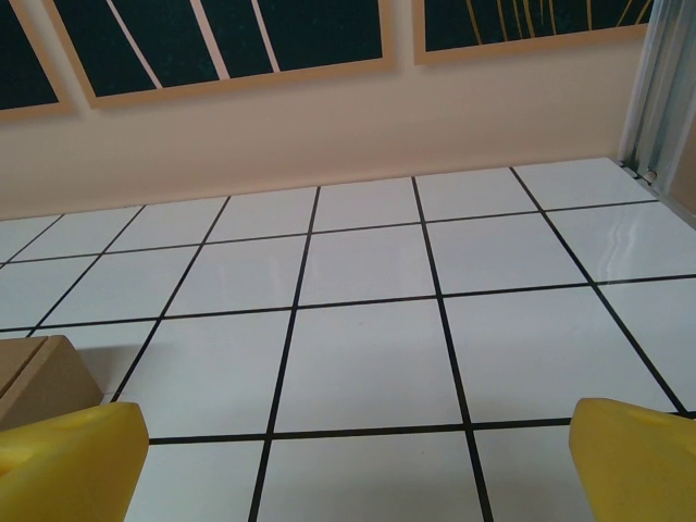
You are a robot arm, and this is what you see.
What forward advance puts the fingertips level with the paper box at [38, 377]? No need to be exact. 4 in
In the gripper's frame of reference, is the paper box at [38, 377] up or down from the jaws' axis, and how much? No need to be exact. down 3 in
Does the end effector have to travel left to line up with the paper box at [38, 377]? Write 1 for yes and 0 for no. 1
